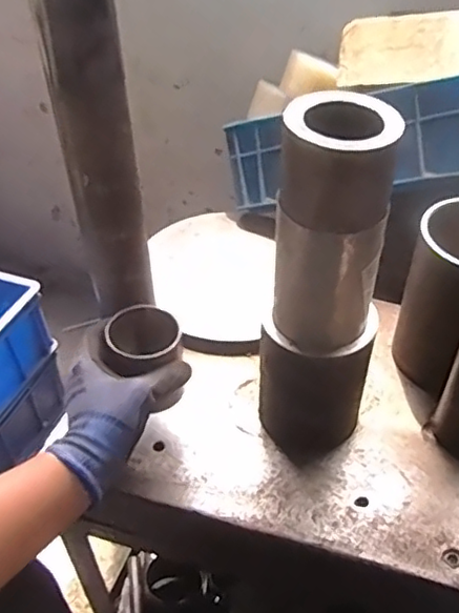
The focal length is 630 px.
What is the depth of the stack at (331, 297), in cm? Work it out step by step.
Opposite edges: (345, 91), (307, 461)
Real size: about 34.3 cm
Apparent size = sqrt((345 - 307)^2 + (461 - 91)^2) = 372 px
Depth = focal length * real size / apparent size = 630 * 34.3 / 372 = 58.1 cm
